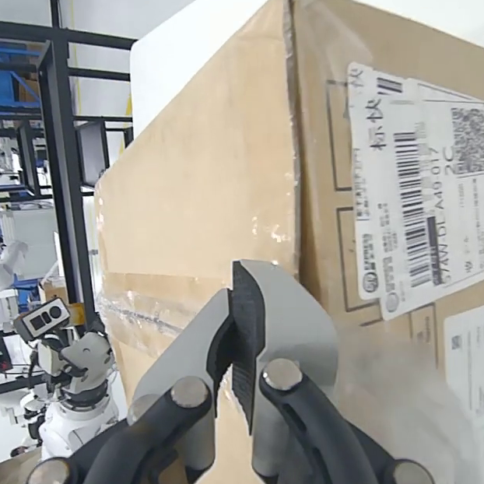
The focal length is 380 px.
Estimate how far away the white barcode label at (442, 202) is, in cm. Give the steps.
True size ~ 7.9 cm
Endpoints: (436, 87), (448, 292)
Apparent size = sqrt((448 - 436)**2 + (292 - 87)**2) = 205 px
Distance = focal length * true size / apparent size = 380 * 7.9 / 205 = 14.6 cm
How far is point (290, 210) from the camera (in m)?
0.11
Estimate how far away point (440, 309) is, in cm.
14.3
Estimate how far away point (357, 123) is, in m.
0.12
